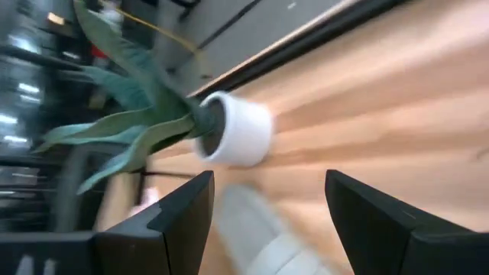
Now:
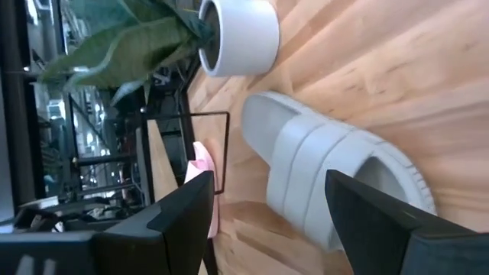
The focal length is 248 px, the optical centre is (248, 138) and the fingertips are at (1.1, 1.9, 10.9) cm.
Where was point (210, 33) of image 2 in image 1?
[212, 126]
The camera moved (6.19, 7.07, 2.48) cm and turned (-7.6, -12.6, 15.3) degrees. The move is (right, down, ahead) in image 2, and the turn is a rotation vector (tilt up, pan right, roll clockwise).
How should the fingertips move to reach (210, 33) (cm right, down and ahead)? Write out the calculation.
Same point in image 1: (212, 126)
Lens distortion: small
Without the rotation = (212, 126) rotated by (7.6, 12.6, -15.3) degrees = (260, 96)
Disparity in y = 96 − 33 = 63 px
Pixels from centre = 96 − 138 = -42 px
Depth = (focal length × move down − pixels from centre × move ahead) ÷ disparity = (248 × 7.07 − (-42) × 2.48) ÷ 63 = (1753.36 − (-104.16)) ÷ 63 = 1857.52 ÷ 63 = 29.5 cm
Right of the camera = (x − centre x) × depth ÷ focal length = (210 − 248) × 29.5 ÷ 248 = -4.5 cm
Down from the camera = (y − centre y) × depth ÷ focal length = (33 − 138) × 29.5 ÷ 248 = -12.5 cm
Offset = (right, down, depth) − fingertips = (-4.5, -12.5, 29.5) − (1.1, 1.9, 10.9) = (-5.6, -14.4, 18.6) cm
Would the fingertips close on that exact spot? no
